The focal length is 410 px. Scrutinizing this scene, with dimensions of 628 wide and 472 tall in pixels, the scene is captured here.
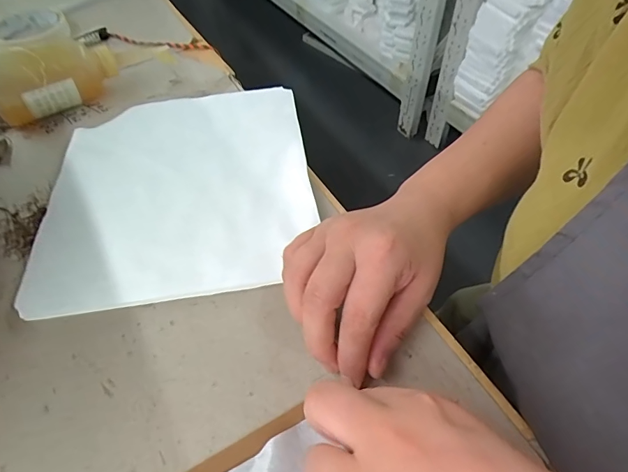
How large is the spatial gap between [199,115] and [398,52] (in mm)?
1327

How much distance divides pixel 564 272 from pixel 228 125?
304mm

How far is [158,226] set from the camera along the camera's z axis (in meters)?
0.315

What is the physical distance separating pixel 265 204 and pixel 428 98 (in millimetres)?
1385

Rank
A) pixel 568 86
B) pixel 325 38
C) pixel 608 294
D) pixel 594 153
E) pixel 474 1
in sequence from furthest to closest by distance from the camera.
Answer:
pixel 325 38
pixel 474 1
pixel 568 86
pixel 594 153
pixel 608 294

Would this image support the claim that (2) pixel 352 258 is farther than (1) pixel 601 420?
Yes

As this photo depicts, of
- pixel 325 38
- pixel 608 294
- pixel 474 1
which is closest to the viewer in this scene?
pixel 608 294

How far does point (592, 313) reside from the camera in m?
0.174

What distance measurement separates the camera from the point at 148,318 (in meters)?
0.273

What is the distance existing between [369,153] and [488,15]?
627mm

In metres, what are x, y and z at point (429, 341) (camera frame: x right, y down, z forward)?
(0.073, 0.067, 0.258)

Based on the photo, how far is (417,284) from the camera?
0.246 metres

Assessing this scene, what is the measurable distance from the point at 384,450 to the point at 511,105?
295mm

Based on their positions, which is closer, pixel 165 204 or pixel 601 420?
pixel 601 420

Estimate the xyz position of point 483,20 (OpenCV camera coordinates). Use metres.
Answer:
(0.506, -0.642, 1.221)

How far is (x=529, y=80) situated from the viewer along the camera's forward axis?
1.122ft

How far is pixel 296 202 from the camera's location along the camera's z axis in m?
0.320

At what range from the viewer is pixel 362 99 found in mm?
1636

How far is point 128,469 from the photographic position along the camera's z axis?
0.219 m

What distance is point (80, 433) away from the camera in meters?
0.232

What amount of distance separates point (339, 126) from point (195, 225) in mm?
1435

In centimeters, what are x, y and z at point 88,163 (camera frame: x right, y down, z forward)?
(-19.8, -6.3, 35.9)

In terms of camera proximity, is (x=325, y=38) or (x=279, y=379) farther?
(x=325, y=38)
